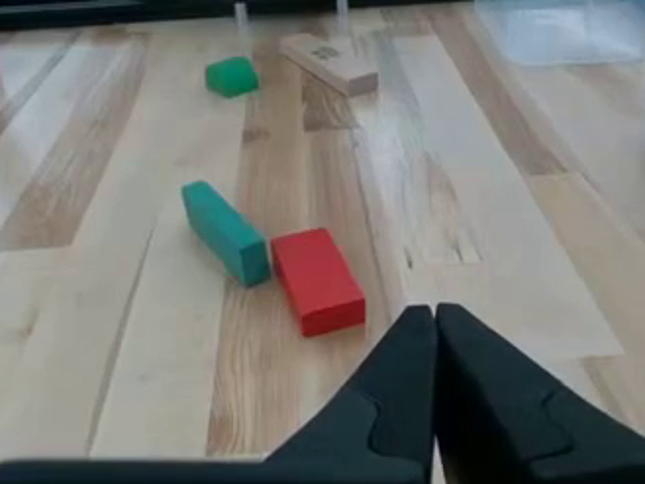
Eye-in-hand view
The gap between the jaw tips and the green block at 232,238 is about 21.9 cm.
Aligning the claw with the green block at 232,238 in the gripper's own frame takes 8.0 cm left and 6.1 cm down.
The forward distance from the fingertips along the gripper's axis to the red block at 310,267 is 18.2 cm.
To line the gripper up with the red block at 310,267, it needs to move 4.0 cm left.
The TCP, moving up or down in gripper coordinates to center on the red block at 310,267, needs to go 7.1 cm down.
